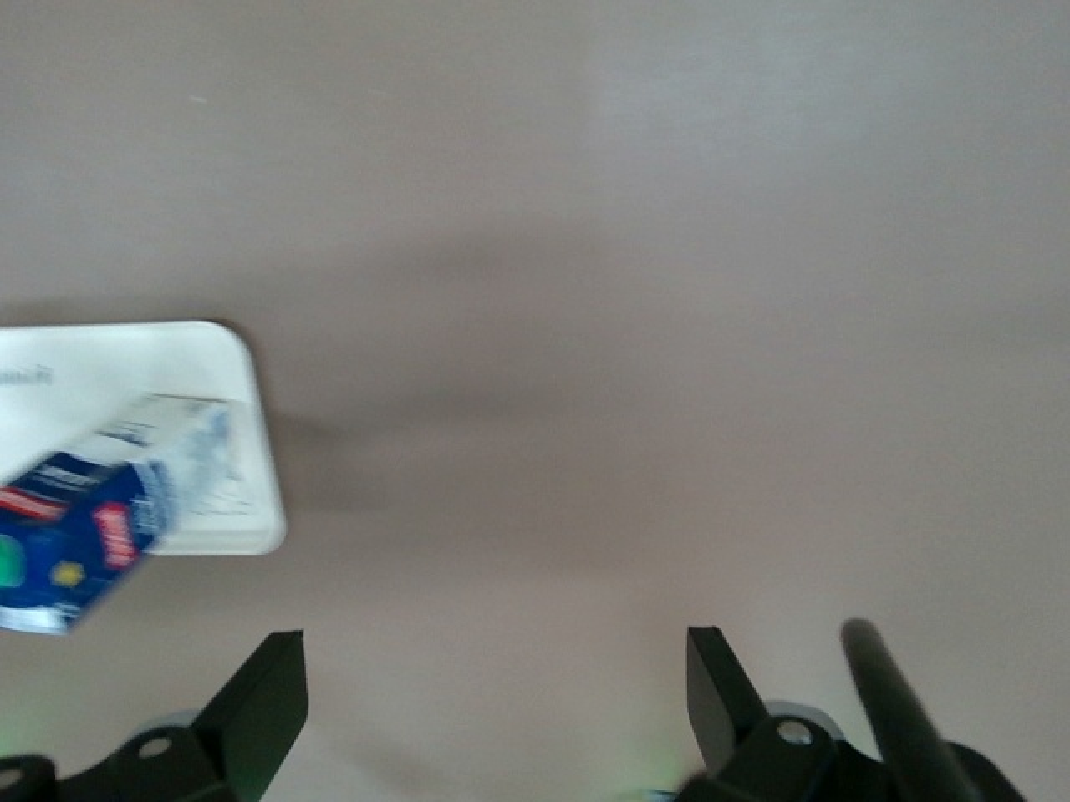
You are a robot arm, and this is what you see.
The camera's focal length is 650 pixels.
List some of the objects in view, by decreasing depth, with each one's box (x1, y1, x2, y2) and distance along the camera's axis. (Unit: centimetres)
white plastic tray: [0, 321, 286, 555]; 55.7 cm
blue toothpaste box: [0, 394, 229, 633]; 39.5 cm

